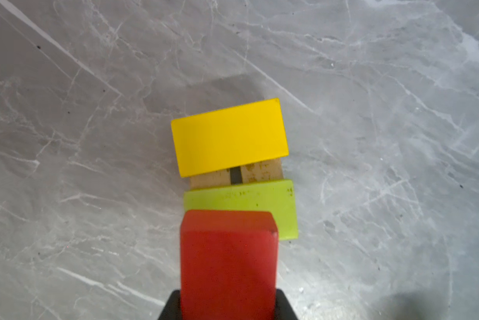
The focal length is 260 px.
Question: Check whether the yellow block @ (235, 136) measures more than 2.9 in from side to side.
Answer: no

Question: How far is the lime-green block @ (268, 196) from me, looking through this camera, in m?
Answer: The lime-green block @ (268, 196) sits about 0.14 m away.

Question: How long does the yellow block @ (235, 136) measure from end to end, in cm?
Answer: Approximately 6 cm.

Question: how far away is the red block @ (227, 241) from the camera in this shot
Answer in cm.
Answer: 8 cm.

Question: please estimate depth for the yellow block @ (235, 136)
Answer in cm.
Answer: Close to 14 cm.

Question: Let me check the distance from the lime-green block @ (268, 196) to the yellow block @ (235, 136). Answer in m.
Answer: Looks like 0.04 m.

